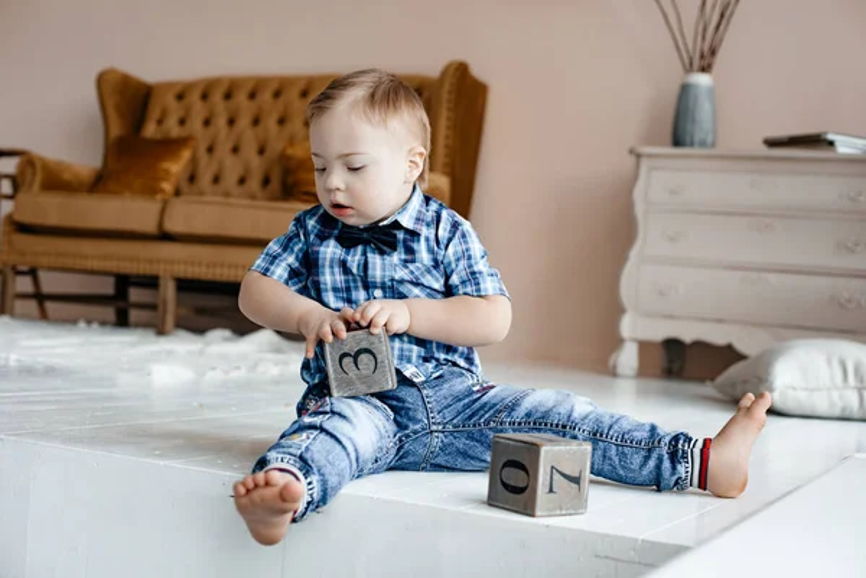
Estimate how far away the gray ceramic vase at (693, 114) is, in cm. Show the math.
Edges: (694, 72), (693, 147)
Real size ≈ 25.8 cm
Apparent size = sqrt((694 - 693)^2 + (147 - 72)^2) = 75 px
Focal length ≈ 1110 px
Distance = focal length * real size / apparent size = 1110 * 25.8 / 75 = 381.8 cm
